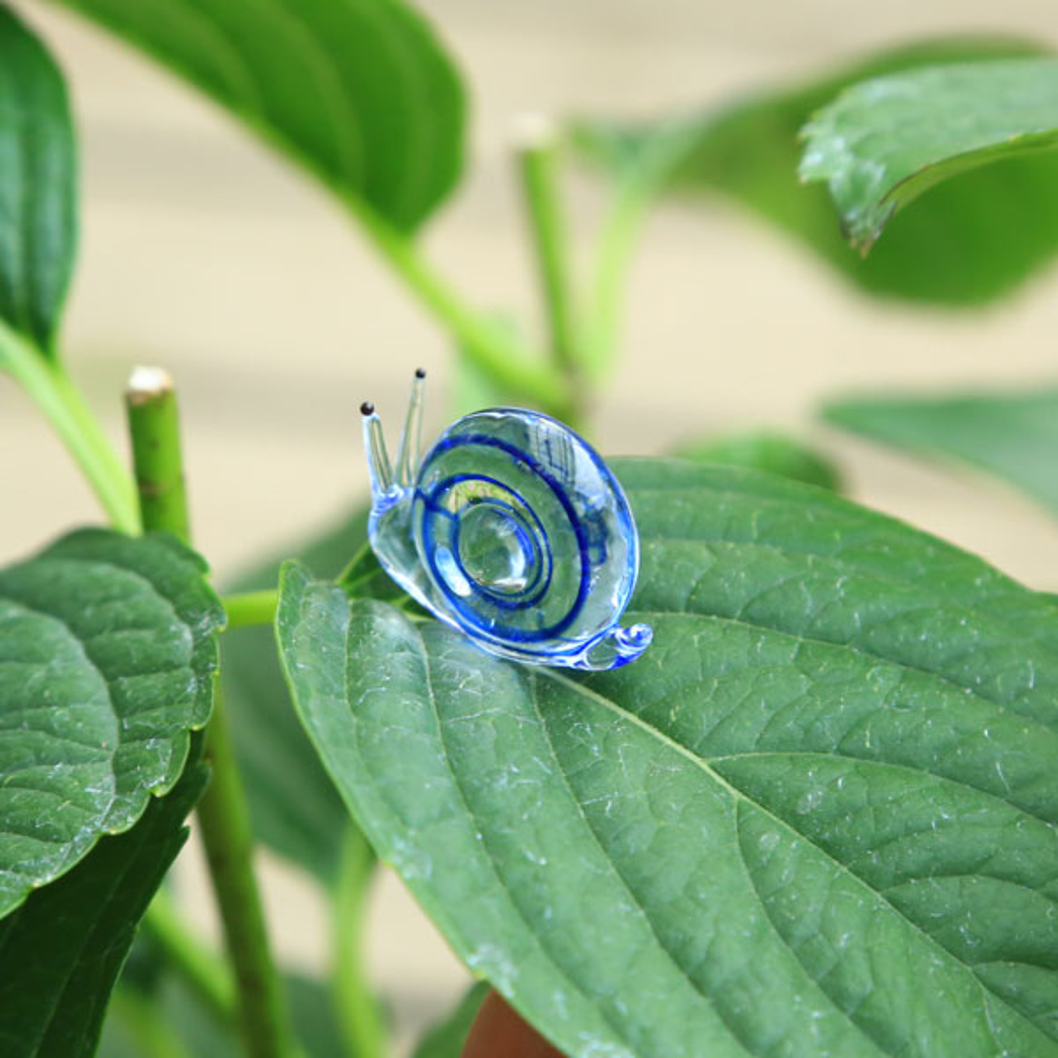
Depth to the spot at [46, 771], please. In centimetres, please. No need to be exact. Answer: 15 centimetres, roughly.
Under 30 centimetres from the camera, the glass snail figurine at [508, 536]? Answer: yes
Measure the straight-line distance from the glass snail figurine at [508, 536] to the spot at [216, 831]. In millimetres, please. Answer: My estimate is 35 millimetres.
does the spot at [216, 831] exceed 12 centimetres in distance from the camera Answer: yes
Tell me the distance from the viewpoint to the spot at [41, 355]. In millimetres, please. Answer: I'd estimate 191 millimetres.
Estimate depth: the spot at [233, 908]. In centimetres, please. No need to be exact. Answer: It's about 17 centimetres away.
